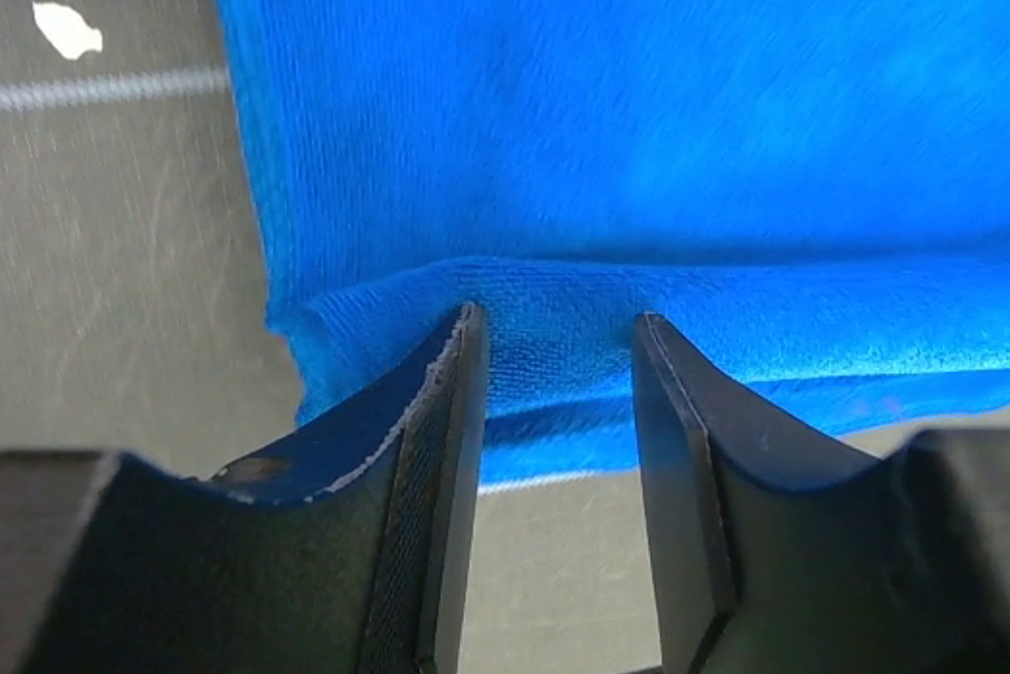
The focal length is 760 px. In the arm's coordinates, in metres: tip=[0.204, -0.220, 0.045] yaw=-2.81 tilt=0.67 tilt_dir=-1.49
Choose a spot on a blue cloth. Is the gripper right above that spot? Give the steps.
Blue cloth: at (797, 64)
Where the gripper would land: (546, 312)
Error right in the picture ≈ 0.056 m
Error up in the picture ≈ 0.052 m
Picture right, in the arm's axes = (cos(yaw), sin(yaw)) = (cos(-2.81), sin(-2.81)) = (-0.946, -0.326)
Picture up, in the arm's axes = (-sin(yaw), cos(yaw)) = (0.326, -0.946)
Move = error right × picture right + error up × picture up = 0.056 × (-0.946, -0.326) + 0.052 × (0.326, -0.946) = (-0.036, -0.067) m
Target = tip + move = (0.204, -0.220) + (-0.036, -0.067) = (0.168, -0.287) m
Distance to move = √((-0.036)² + (-0.067)²) = 0.076 m
Lined up (within 0.02 m)? 0.076 ≥ 0.02, so no
